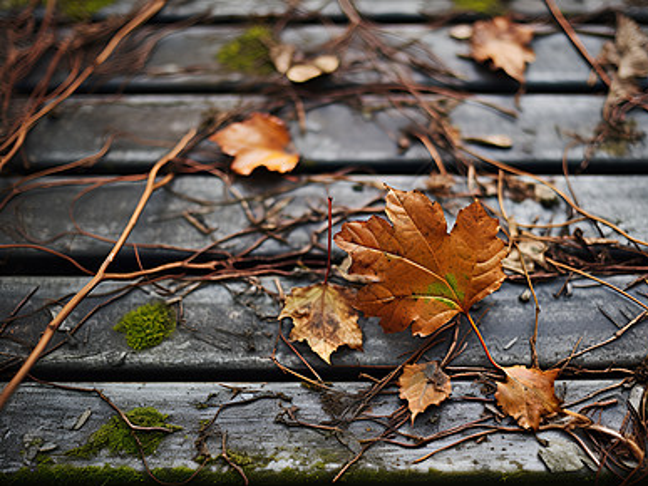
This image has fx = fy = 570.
(1) What distance separates the leaf stem at <329, 238> from the camera, in cm? Reply in plain English.
Solution: The estimated depth of the leaf stem at <329, 238> from the camera is 32.2 cm.
(2) Which lies at a shorter distance from the camera: the small leaf fragment at <257, 144> or the green moss patch at <126, 436>? Reply in plain English.
Solution: Of the small leaf fragment at <257, 144> and the green moss patch at <126, 436>, nearest the camera position is the green moss patch.
(3) How much distance separates the camera from point <347, 44>, in cm? Reply in plain English.
Solution: The camera is separated from point <347, 44> by 46.5 cm.
(4) The fallen leaf at <422, 262> — depth, in cm? Reply in plain English.
Solution: From the viewpoint of this photo, the fallen leaf at <422, 262> is 31.0 cm away.
